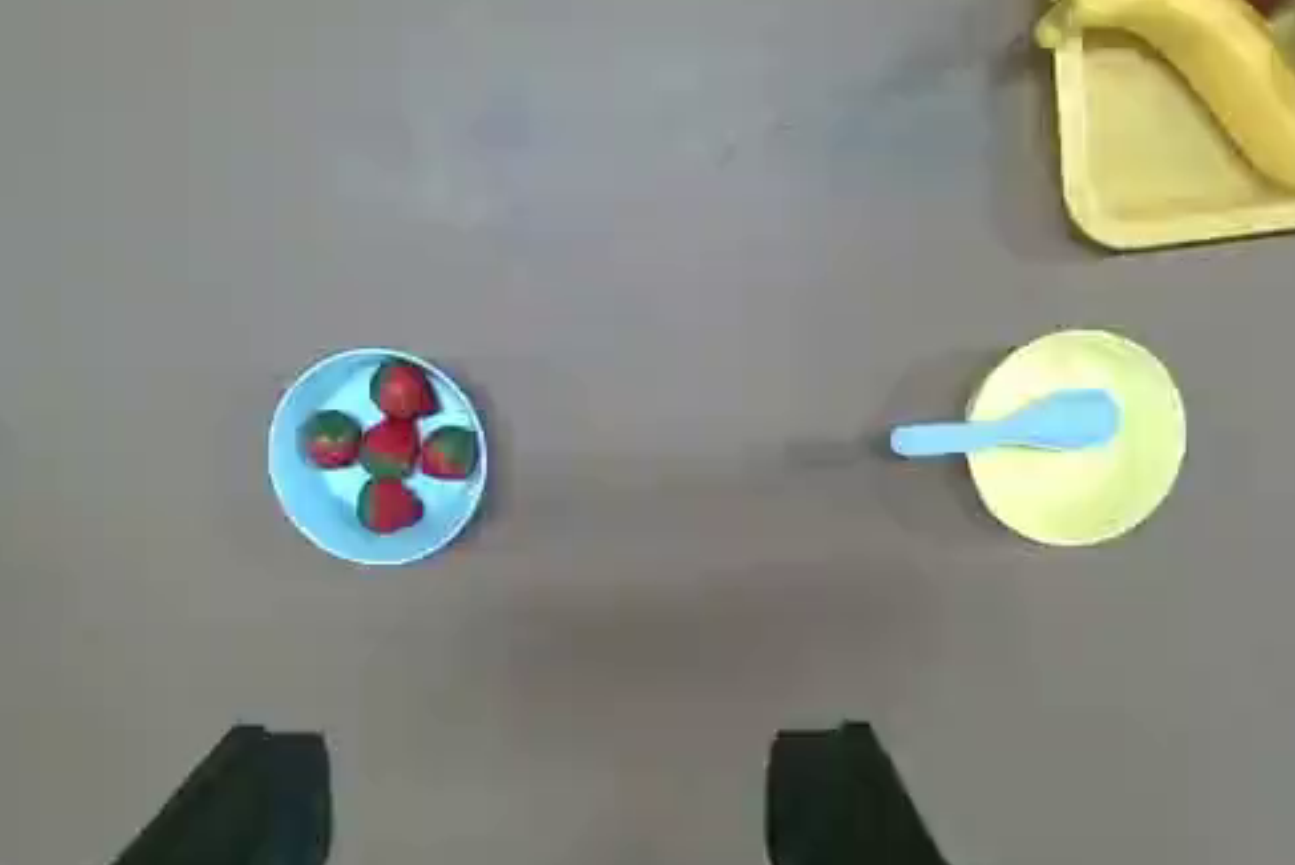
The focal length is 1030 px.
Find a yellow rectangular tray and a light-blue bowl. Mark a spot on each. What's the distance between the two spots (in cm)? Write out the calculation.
Yellow rectangular tray: at (1086, 145), depth ≈ 55.2 cm
Light-blue bowl: at (288, 469), depth ≈ 57.0 cm
Offset in the image plane ≈ 46.9 cm
Depth offset = 57.0 - 55.2 = 1.8 cm
Total distance = √(offset in the image plane² + depth offset²) = √(46.9² + 1.8²) = 46.9 cm
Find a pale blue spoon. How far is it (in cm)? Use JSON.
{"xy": [1001, 429], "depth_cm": 55.9}
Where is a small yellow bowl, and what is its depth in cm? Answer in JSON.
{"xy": [1107, 493], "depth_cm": 57.9}
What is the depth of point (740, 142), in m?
0.58
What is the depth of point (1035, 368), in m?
0.56
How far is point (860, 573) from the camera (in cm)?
61.7
